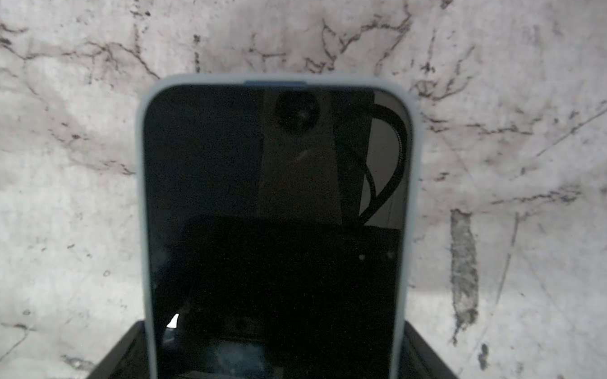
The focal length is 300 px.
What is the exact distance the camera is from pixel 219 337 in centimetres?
9.3

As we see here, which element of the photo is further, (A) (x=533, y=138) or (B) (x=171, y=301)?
(A) (x=533, y=138)

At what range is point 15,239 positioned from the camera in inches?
4.09

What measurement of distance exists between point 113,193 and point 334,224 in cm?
8.0

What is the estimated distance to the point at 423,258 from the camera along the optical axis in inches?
4.62

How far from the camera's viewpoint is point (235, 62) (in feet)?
0.336

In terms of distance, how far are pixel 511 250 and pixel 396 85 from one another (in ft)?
0.232

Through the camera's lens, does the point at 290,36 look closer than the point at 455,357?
Yes

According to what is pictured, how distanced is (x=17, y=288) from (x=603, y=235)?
0.216 metres

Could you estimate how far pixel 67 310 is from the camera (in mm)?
109

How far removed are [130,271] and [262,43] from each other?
0.301 feet

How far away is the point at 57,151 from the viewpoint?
10.1cm

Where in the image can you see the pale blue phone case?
(140, 188)

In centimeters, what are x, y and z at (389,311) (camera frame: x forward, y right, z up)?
(9.1, 2.4, -3.2)

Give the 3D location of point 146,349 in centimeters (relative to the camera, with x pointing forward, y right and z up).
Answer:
(8.6, -4.6, -4.3)

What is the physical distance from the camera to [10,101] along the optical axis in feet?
0.319

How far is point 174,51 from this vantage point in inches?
3.94
